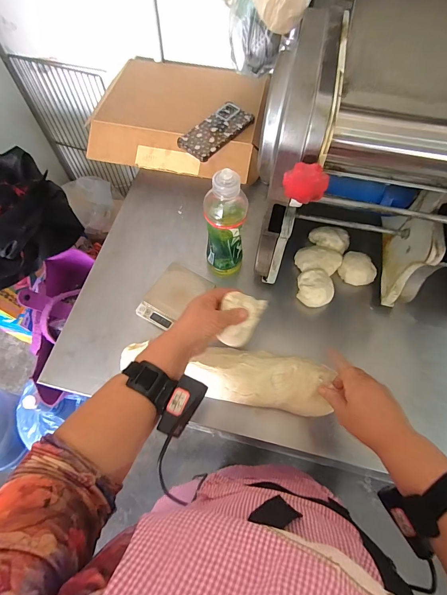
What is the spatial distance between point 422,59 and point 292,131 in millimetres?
218

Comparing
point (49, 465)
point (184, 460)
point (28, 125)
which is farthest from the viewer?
point (184, 460)

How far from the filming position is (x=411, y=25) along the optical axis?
15.20 inches

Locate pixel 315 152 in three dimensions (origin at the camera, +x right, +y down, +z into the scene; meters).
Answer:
(0.094, -0.149, 0.323)

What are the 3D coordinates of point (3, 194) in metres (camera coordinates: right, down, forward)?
(-0.516, -0.243, 0.742)

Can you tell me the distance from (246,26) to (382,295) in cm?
54.3

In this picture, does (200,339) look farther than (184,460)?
No

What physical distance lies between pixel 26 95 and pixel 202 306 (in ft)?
3.39

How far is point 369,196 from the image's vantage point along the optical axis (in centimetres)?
51.5

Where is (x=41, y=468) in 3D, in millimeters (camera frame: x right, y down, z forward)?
(-171, 160, 296)

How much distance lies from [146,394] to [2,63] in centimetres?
108.7

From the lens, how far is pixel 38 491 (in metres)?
0.27

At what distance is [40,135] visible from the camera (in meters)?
1.08

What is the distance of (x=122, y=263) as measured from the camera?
25.19 inches

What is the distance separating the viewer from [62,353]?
1.840 feet

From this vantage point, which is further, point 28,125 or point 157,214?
point 28,125

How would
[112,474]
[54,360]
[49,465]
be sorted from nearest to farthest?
[49,465] < [112,474] < [54,360]

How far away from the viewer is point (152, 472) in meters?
1.17

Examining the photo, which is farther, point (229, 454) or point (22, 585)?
point (229, 454)

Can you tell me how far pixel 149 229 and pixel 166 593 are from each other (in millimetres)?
601

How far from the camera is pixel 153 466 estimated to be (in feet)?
3.85

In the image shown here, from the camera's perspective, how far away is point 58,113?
1034 millimetres

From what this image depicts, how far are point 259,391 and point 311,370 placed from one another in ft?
0.30
